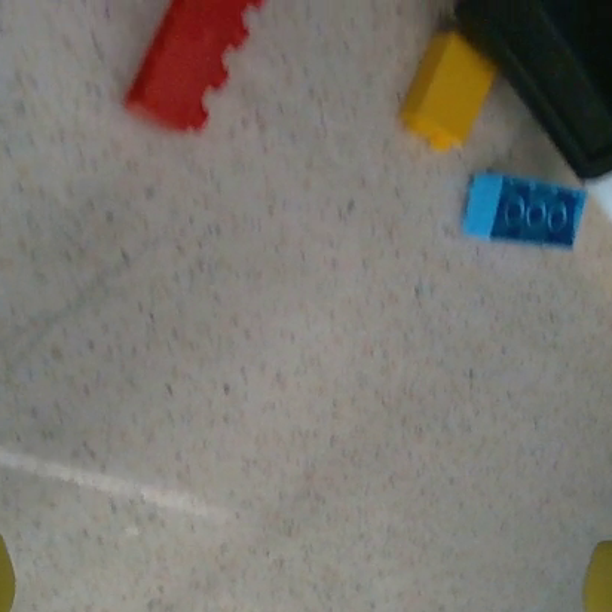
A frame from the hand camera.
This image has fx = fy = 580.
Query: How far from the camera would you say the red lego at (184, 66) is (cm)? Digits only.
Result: 19.4
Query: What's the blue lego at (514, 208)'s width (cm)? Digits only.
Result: 3.1
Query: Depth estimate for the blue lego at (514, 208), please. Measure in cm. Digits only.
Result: 29.3
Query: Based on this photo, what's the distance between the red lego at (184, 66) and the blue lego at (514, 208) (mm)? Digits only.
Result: 181
